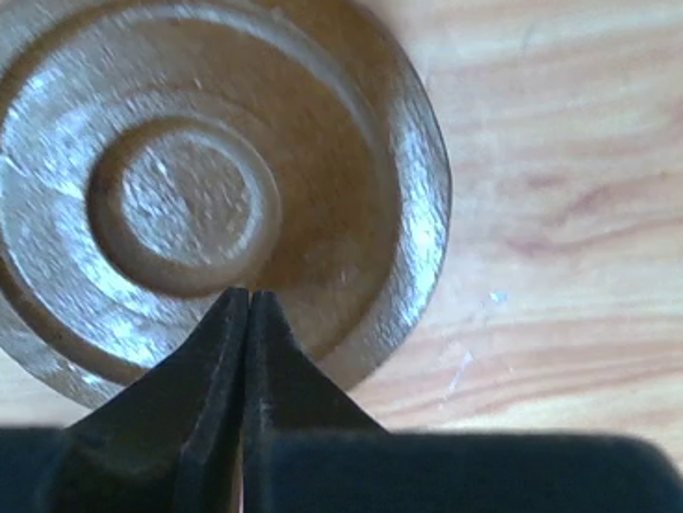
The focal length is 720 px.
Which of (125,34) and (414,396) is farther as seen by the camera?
(414,396)

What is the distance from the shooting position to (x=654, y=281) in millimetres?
167

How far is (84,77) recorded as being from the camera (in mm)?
140

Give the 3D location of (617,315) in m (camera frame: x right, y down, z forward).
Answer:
(0.062, 0.013, 0.171)

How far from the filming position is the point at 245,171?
0.150 m

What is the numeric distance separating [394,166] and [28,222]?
7.9 cm

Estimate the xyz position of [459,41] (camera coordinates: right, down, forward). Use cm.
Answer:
(2.3, -4.3, 14.5)

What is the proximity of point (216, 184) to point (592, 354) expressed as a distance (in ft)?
0.314

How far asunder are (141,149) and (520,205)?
8.2 centimetres

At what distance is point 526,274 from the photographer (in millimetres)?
166

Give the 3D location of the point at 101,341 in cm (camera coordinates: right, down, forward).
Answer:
(-5.5, 1.9, 16.1)

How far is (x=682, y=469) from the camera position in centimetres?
18.9

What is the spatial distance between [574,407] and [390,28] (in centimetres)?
10.1

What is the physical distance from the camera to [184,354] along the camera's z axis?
106 mm

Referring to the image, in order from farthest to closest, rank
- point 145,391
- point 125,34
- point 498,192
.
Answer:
1. point 498,192
2. point 125,34
3. point 145,391

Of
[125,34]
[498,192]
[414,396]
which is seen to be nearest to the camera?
[125,34]

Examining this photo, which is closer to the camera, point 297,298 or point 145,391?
point 145,391

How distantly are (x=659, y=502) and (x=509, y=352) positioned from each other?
0.470 feet

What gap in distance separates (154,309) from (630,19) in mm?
115

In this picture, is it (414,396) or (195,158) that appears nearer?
(195,158)

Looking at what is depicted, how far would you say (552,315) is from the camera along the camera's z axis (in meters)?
0.170

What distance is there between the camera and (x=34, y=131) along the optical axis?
144mm

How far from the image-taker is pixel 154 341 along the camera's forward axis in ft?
0.529
